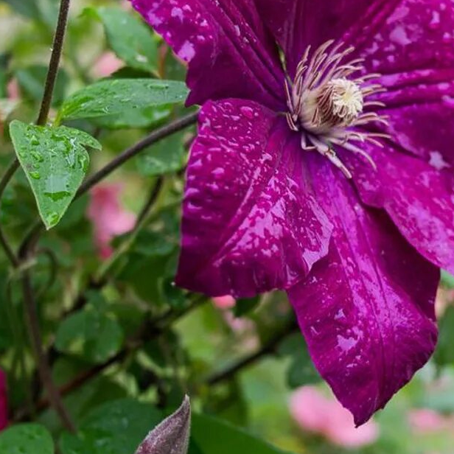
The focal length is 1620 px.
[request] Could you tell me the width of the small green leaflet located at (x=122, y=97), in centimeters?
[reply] For the small green leaflet located at (x=122, y=97), the width is 1.3 centimeters.
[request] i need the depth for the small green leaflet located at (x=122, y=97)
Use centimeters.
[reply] The small green leaflet located at (x=122, y=97) sits 40.0 centimeters from the camera.
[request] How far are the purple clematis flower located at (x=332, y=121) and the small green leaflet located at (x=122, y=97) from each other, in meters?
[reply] The direct distance between the purple clematis flower located at (x=332, y=121) and the small green leaflet located at (x=122, y=97) works out to 0.068 meters.
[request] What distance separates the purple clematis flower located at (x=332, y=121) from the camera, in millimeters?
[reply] The distance between the lens and the purple clematis flower located at (x=332, y=121) is 443 millimeters.
